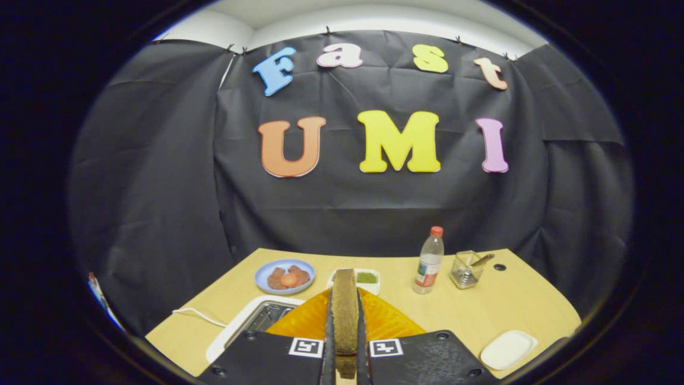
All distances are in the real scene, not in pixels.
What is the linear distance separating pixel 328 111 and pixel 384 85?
0.288 meters

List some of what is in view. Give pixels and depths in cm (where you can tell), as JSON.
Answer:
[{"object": "wire basket", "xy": [466, 270]}, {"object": "small white tray", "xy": [374, 282], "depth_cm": 51.0}, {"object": "blue plate", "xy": [264, 281], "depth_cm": 49.9}, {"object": "orange plate", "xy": [386, 322], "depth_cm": 7.8}, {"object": "white cable", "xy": [196, 314]}, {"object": "white toaster", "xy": [251, 319], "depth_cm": 19.9}]

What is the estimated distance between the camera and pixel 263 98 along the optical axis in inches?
30.31

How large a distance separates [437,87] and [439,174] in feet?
1.591

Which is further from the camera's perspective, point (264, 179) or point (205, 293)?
point (264, 179)

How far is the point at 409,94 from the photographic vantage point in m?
0.706

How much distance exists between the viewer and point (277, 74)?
0.742m

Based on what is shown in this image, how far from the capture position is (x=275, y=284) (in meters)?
0.489

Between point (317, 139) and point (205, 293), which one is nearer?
point (205, 293)

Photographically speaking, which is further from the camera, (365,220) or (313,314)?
(365,220)

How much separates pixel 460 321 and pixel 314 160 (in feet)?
2.710

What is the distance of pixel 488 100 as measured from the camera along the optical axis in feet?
2.035

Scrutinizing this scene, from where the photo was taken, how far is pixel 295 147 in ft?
2.611

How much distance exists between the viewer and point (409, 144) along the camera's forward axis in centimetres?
74.6

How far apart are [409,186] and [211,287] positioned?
34.07 inches

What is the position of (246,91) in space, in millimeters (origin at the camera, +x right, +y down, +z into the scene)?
(-495, -600, 747)

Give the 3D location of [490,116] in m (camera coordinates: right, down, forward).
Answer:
(0.703, -0.445, 0.633)

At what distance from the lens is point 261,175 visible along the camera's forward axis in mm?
809
